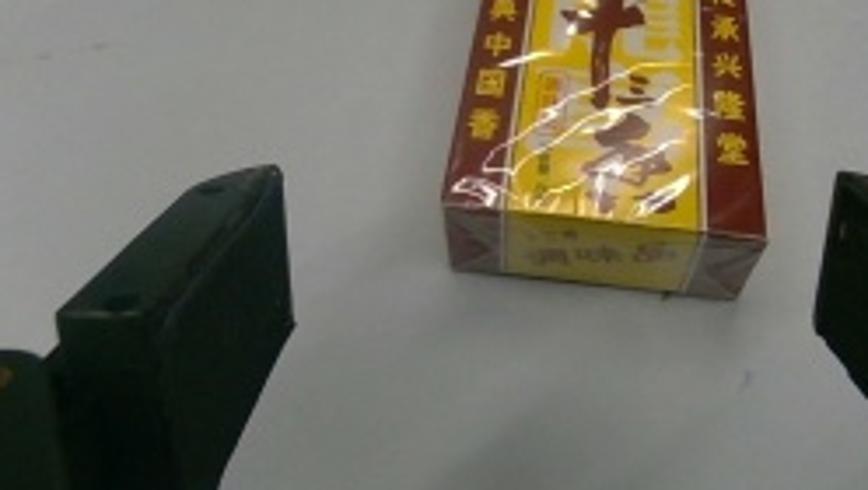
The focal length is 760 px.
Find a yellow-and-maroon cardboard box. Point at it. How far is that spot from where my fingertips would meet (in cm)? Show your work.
Where the fingertips would meet: at (544, 222), depth: about 11.4 cm
Yellow-and-maroon cardboard box: at (607, 173), depth: about 14.1 cm
Forward = object depth - fingertip depth = 14.1 - 11.4 = 2.7 cm
Right of the fingertips: about 1.4 cm
Down from the fingertips: about -0.7 cm
Straight-line distance = sqrt(forward^2 + right^2 + down^2) = sqrt(2.7^2 + 1.4^2 + (-0.7)^2) = 3.1 cm
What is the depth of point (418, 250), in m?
0.160
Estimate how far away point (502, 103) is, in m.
0.150
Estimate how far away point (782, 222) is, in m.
0.162
